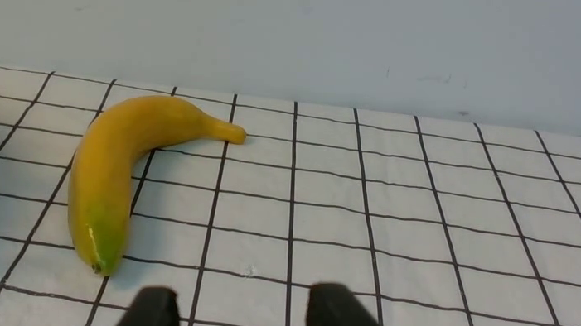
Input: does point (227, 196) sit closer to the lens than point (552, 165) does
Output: yes
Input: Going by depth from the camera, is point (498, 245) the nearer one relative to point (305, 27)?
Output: yes
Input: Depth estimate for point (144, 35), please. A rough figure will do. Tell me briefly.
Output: Depth: 56 cm.
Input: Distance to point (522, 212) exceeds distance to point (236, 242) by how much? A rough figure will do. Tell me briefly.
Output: Close to 7 cm.
